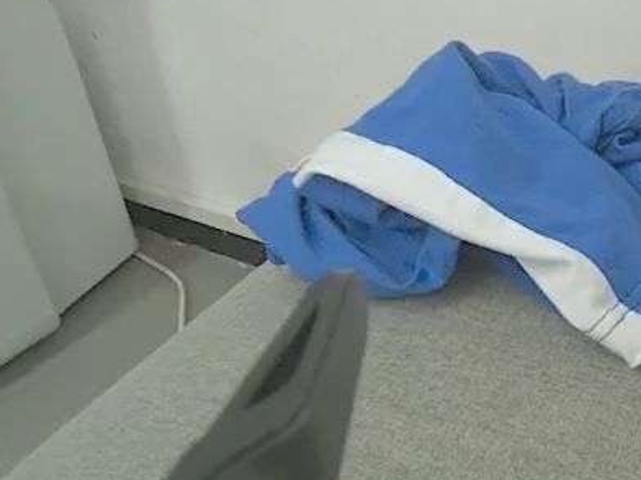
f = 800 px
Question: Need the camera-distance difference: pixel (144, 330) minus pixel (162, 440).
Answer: 71.0cm

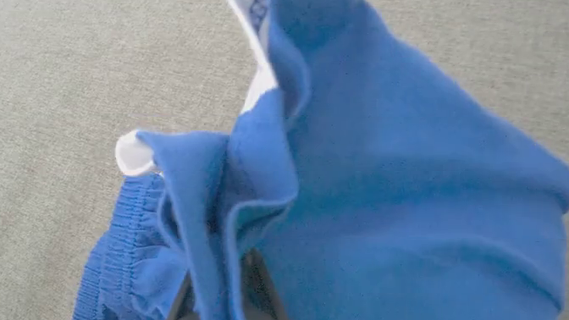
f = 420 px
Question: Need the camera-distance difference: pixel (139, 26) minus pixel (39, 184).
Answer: 6.4cm

